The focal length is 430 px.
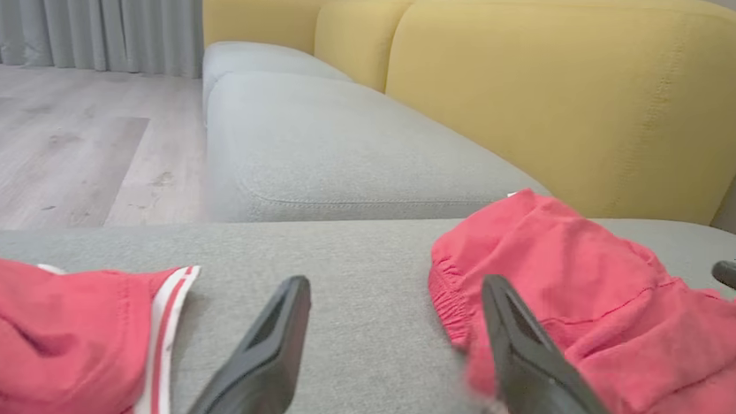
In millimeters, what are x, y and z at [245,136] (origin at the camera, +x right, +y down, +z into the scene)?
(-208, -118, 769)

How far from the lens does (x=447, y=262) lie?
27.7 cm

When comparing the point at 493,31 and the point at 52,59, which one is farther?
the point at 52,59

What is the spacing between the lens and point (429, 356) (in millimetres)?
238

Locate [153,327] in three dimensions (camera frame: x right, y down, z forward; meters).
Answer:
(-0.108, 0.061, 0.217)

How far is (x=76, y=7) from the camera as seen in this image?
10.002ft

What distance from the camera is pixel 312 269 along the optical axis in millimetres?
316

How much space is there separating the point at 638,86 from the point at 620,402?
0.631 meters

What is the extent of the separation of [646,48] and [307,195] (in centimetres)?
57.0

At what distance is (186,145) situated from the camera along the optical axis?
5.913 ft

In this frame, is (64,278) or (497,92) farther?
(497,92)

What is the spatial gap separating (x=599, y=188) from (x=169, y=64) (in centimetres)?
337.4

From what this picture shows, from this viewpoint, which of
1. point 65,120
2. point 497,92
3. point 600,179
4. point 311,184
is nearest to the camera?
point 311,184

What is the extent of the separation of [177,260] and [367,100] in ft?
3.165

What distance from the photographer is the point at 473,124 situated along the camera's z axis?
1079mm

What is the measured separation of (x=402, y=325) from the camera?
0.262 m

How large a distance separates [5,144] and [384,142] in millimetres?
1574

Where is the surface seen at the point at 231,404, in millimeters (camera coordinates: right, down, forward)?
(-22, 31, 66)

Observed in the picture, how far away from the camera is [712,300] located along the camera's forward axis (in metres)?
0.280

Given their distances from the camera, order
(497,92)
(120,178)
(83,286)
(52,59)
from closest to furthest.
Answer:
(83,286)
(497,92)
(120,178)
(52,59)

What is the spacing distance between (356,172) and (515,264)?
386 millimetres

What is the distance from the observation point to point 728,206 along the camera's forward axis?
30.58 inches

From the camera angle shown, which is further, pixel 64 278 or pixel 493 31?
pixel 493 31
